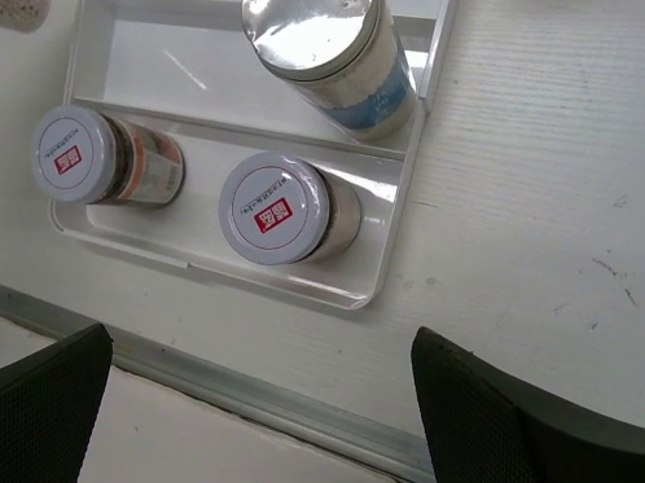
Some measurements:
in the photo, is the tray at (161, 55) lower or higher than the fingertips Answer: Higher
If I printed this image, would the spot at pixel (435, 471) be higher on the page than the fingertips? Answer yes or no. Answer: No
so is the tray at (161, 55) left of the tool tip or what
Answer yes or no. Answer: Yes
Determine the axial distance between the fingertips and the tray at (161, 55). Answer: About 30.8 centimeters
